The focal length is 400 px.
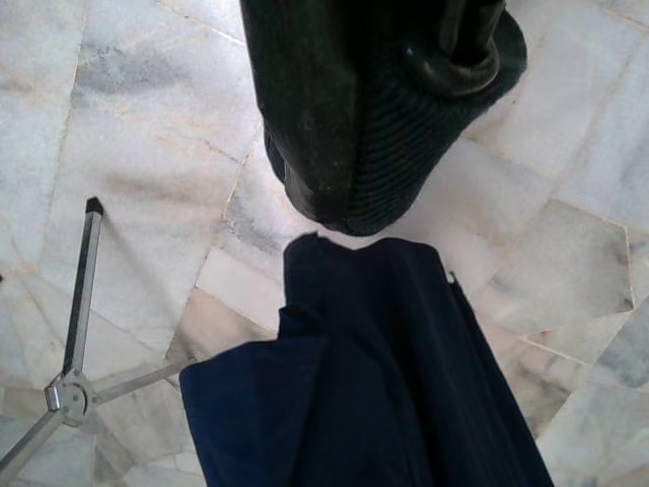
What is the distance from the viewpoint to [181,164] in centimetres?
78.1

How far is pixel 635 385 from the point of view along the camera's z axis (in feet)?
3.15

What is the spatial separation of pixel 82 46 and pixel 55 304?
59.4cm

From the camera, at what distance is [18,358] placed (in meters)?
1.04

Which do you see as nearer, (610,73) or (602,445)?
(610,73)

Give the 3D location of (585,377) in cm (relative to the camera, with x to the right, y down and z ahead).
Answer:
(61.6, 30.8, 95.7)

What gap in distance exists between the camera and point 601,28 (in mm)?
647

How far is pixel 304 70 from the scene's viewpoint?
8.7 cm

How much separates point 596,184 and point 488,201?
200 mm

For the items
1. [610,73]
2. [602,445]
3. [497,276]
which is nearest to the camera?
[610,73]

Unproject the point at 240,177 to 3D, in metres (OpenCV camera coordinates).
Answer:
(-0.164, -0.137, 0.781)

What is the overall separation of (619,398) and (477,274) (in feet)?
1.71

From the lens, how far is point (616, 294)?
85.6 cm

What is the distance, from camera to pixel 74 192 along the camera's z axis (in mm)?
831

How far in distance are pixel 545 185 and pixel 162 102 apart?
72.2cm

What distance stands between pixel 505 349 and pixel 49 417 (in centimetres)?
88.7

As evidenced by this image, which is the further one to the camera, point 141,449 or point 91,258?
point 141,449

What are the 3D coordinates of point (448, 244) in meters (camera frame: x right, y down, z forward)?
(0.246, -0.009, 0.817)

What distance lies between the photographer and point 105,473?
1.21 m

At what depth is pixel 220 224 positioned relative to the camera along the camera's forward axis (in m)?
0.82

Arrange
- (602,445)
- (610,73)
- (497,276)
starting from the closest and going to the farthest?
(610,73) → (497,276) → (602,445)

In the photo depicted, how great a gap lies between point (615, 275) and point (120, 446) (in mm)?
1336
